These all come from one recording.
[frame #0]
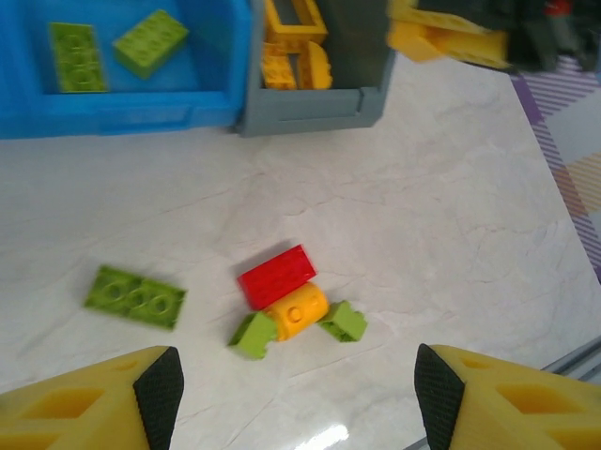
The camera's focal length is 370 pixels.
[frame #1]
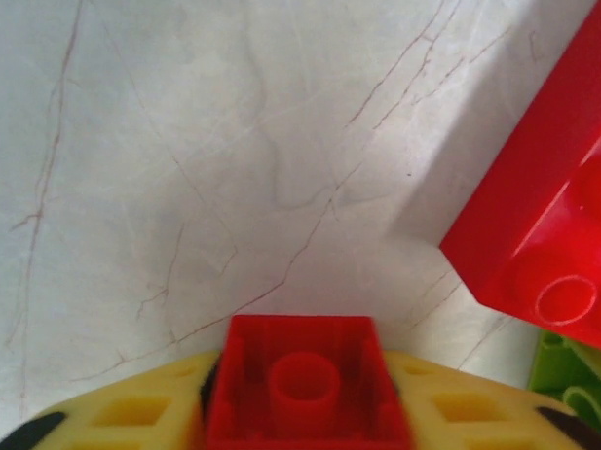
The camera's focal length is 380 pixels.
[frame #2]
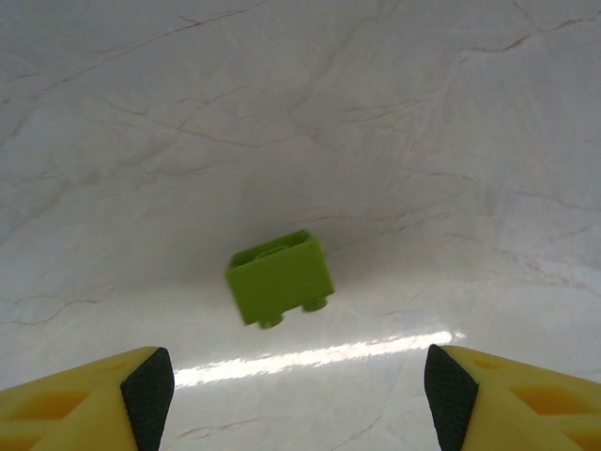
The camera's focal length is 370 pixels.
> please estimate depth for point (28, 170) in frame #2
About 13.8 centimetres
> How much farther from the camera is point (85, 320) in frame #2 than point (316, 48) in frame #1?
8.3 centimetres
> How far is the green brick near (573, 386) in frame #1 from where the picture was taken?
About 7.9 centimetres
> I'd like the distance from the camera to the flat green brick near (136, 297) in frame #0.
About 26.2 centimetres
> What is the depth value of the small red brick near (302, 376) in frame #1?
About 7.8 centimetres
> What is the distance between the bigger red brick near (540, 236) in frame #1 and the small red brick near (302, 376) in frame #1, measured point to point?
About 5.1 centimetres
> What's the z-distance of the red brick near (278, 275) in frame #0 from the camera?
About 31.2 centimetres
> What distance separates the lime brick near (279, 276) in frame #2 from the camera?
About 11.7 centimetres
